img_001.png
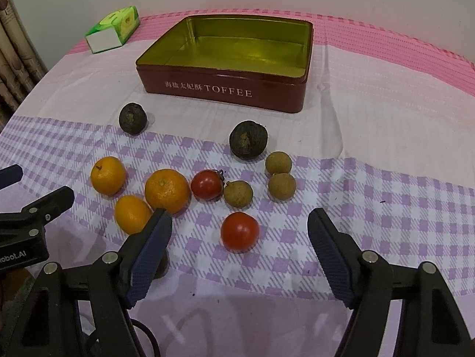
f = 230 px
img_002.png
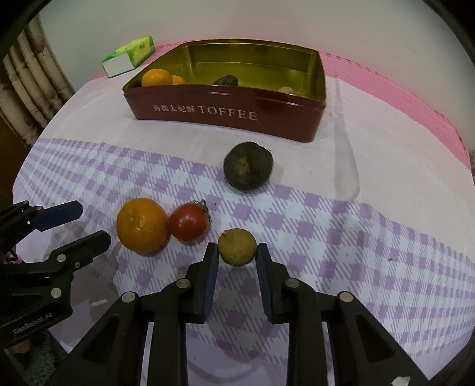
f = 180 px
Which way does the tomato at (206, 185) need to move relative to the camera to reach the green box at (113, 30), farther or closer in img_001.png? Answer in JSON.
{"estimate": "farther"}
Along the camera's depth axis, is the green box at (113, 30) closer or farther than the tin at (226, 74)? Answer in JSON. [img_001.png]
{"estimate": "farther"}
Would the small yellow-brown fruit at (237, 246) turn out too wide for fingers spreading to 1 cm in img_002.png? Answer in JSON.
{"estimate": true}
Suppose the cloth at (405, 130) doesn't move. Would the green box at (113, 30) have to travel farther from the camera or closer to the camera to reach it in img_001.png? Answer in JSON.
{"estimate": "closer"}
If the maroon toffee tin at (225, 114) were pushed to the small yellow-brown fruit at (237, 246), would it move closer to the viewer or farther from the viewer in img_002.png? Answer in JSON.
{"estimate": "closer"}
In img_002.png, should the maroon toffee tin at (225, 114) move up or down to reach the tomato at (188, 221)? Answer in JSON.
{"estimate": "down"}
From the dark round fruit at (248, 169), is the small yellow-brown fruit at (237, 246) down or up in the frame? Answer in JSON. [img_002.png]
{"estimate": "down"}
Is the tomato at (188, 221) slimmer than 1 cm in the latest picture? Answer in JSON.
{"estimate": false}
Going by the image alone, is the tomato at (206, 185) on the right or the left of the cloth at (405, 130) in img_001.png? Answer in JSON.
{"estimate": "left"}
